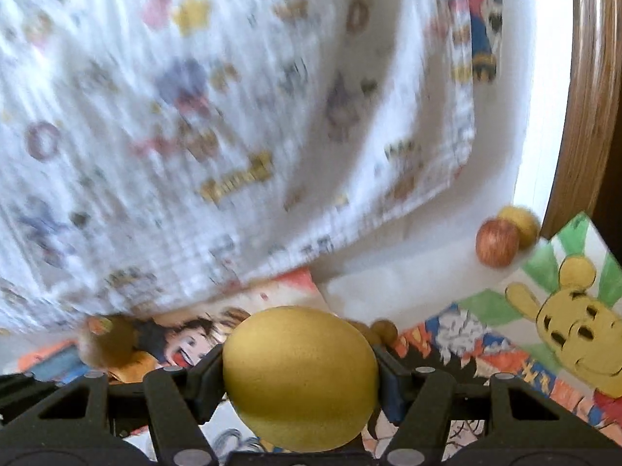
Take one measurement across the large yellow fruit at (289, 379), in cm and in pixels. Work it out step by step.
Real size ~ 5.0 cm
Edge pixels: (224, 382), (378, 376)
Size in pixels = sqrt((378 - 224)**2 + (382 - 376)**2) = 154 px
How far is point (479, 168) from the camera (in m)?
0.451
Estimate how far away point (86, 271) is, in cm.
30.5
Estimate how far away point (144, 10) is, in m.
0.204
